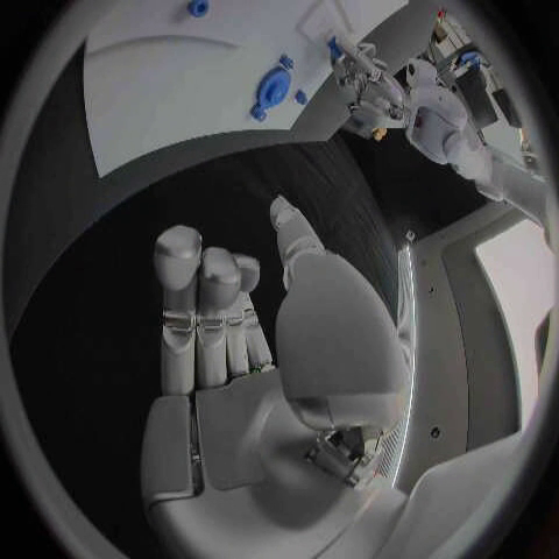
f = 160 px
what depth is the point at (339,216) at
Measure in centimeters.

131.7 cm

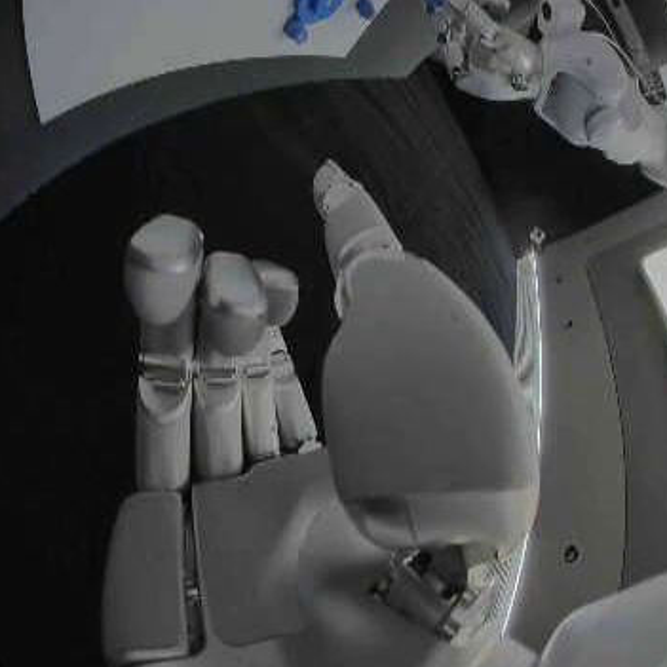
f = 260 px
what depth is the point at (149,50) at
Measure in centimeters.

10.4 cm

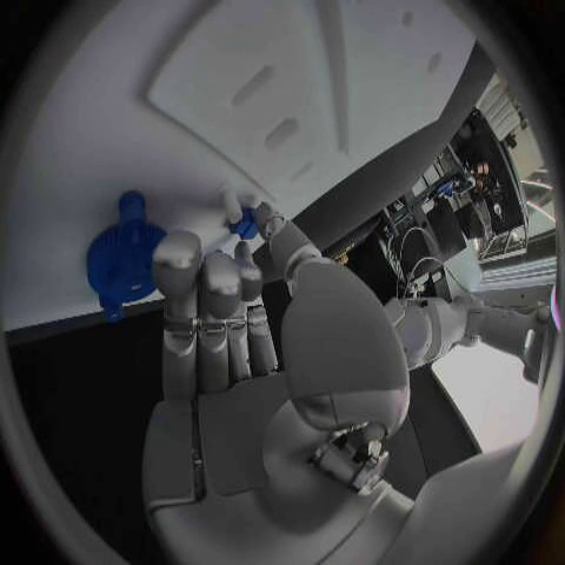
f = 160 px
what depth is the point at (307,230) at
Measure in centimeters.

27.0 cm

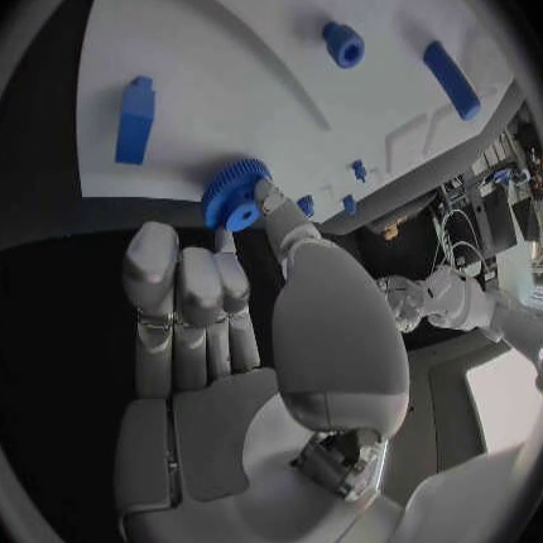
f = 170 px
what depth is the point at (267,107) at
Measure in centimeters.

8.2 cm

